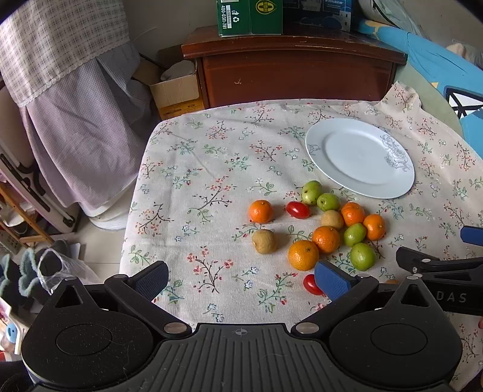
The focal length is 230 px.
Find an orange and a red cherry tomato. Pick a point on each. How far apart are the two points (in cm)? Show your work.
Orange: pixel (302, 252), depth ≈ 22.5 cm
Red cherry tomato: pixel (299, 210), depth ≈ 27.3 cm
Difference across the image ≈ 4.4 cm
Depth difference = 27.3 - 22.5 = 4.8 cm
Straight-line distance = √(difference across the image² + depth difference²) = √(4.4² + 4.8²) = 6.5 cm
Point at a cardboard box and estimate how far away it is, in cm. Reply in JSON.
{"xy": [238, 17], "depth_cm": 28.5}
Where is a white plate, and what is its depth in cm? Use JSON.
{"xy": [356, 154], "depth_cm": 34.5}
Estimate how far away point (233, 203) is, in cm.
30.4
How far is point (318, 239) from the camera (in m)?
0.236
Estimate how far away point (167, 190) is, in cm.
32.4
